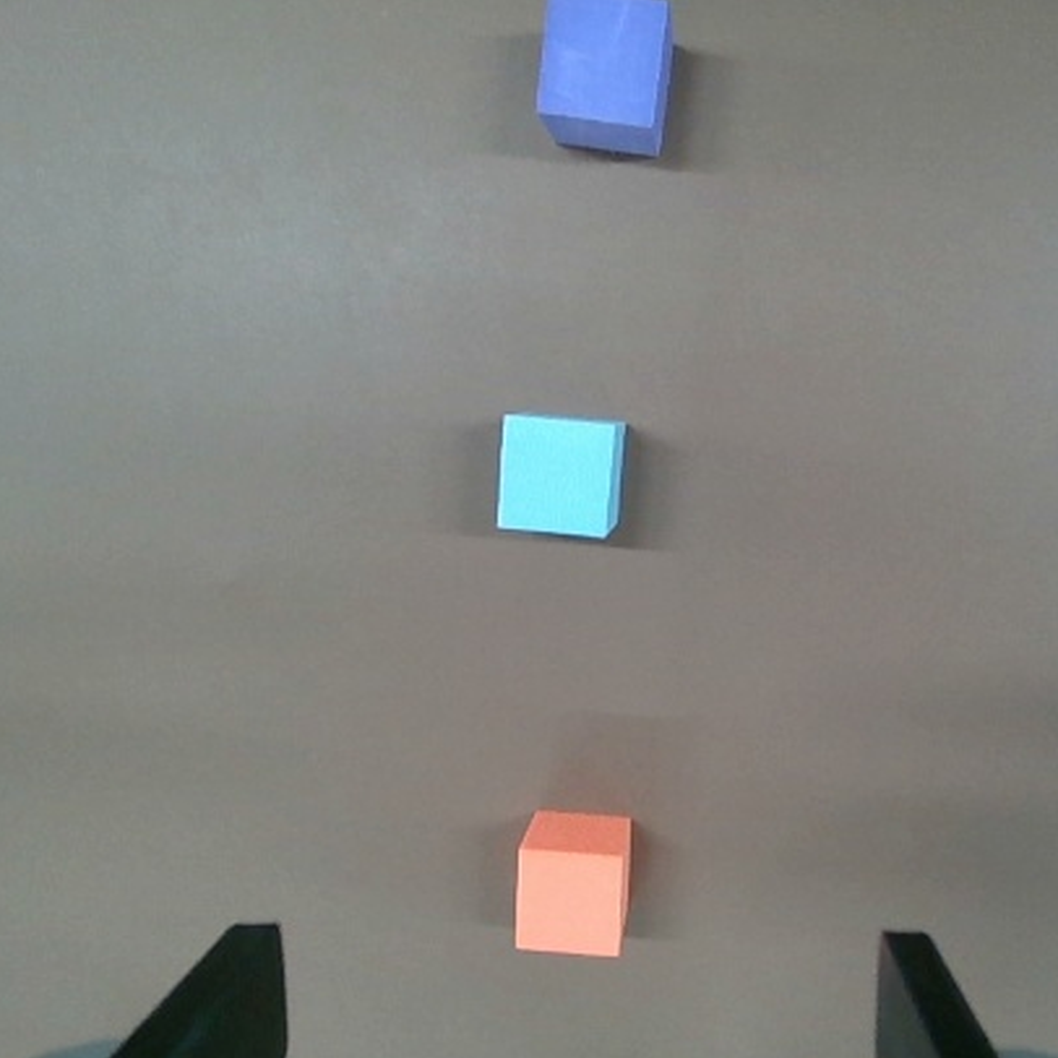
**As seen in the frame, should the purple cube at (603, 69) be carried up or down to reach the blue cube at (558, 475)?**
down

**From the orange cube at (577, 887), in which camera directions and by how much does the purple cube at (603, 69) lie? Left/right, up/down, forward/back please. I need it in m.**
right by 0.019 m, then up by 0.430 m, then back by 0.084 m

**Is the orange cube at (577, 887) too wide to be grasped by fingers that can open only to 0.1 m? Yes or no?**
no

**Is the blue cube at (558, 475) wider than a width of 0.04 m? Yes or no?**
yes

